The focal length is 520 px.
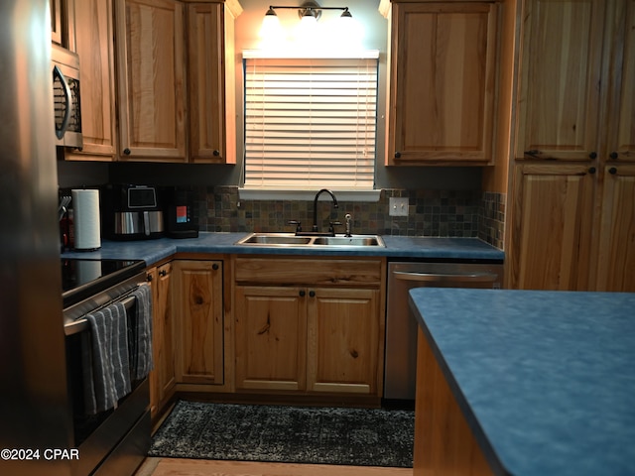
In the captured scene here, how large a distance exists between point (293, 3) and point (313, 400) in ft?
7.78

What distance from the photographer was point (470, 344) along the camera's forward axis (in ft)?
3.36

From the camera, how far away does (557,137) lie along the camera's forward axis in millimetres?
2592

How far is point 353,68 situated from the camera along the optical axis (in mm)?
3248

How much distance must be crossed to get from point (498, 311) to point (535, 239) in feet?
5.01

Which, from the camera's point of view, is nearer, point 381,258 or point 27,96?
point 27,96

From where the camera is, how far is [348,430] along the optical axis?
8.52ft

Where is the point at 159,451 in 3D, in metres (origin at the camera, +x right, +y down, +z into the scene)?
(-0.72, 0.97, 2.38)

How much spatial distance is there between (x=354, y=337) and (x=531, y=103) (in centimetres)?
149

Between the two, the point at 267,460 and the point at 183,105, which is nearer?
the point at 267,460

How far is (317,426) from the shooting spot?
2637 millimetres

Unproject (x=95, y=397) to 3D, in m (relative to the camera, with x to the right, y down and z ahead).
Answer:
(-0.72, 0.52, 1.71)

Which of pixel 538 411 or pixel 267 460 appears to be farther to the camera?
pixel 267 460

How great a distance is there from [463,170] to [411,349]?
1.19m

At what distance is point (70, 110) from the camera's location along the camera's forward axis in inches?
81.5

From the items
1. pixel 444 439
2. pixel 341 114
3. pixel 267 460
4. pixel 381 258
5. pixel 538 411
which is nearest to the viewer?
pixel 538 411

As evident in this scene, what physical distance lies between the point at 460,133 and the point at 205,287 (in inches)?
63.8

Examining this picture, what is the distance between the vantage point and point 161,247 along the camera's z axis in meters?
2.67

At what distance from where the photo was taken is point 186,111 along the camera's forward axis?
2955mm

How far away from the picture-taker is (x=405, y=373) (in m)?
2.79

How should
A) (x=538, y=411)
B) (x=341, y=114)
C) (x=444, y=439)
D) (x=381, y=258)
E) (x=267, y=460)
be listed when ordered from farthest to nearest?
(x=341, y=114)
(x=381, y=258)
(x=267, y=460)
(x=444, y=439)
(x=538, y=411)

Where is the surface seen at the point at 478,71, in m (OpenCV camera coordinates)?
(0.87, -0.90, 2.83)

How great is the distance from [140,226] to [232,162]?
2.17ft
